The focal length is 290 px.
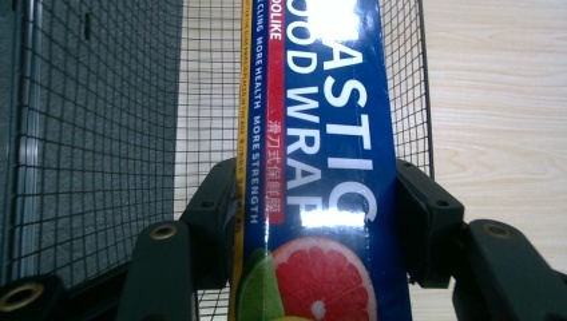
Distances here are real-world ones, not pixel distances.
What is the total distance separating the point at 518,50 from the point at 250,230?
1.609 feet

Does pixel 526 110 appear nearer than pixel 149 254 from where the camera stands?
No

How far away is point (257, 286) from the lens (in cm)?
7.5

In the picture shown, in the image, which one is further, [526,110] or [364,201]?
[526,110]

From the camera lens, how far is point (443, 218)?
0.234ft

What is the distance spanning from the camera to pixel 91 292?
63 mm

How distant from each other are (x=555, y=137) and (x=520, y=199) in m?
0.101

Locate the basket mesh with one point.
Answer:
[100, 134]

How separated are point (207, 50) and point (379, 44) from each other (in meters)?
0.311

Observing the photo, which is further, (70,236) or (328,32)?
(70,236)

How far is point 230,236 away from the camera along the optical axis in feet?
0.259

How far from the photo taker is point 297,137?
0.087 meters

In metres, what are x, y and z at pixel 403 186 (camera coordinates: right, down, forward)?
(0.035, 0.008, 0.085)

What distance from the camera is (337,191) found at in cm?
8.4

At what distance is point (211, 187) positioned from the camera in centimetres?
8.2

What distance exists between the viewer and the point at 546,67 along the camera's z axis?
39.8 cm

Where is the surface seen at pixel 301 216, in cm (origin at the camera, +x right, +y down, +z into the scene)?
(0.5, 1.5, 8.1)

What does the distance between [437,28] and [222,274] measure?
438mm
